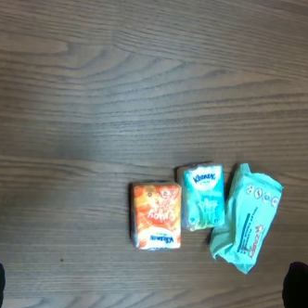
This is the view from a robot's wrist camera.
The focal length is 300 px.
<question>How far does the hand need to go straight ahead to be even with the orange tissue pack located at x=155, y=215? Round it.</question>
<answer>20 centimeters along the approach axis.</answer>
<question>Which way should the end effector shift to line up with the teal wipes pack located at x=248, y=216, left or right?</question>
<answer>My answer: right.</answer>
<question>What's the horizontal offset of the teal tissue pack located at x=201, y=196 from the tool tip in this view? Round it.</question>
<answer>Should be 7 centimeters right.</answer>
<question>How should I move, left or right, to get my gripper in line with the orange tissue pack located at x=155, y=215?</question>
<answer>Should be right.</answer>
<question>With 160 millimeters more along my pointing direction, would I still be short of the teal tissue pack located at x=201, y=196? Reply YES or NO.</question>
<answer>YES</answer>
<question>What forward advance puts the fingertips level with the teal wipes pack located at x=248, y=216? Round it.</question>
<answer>The teal wipes pack located at x=248, y=216: 23 centimeters.</answer>
